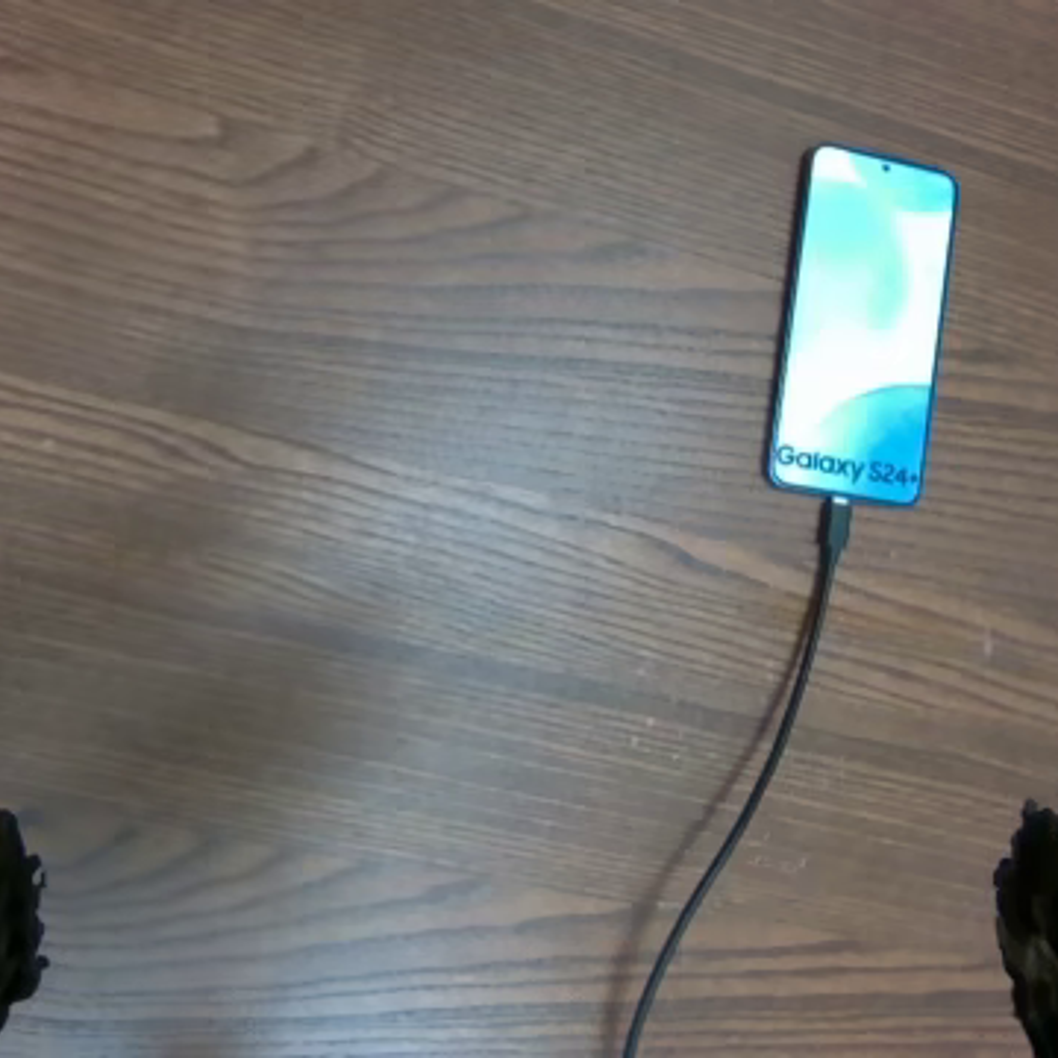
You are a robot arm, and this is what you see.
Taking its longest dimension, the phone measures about 15.6cm.
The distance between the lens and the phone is 42.8cm.
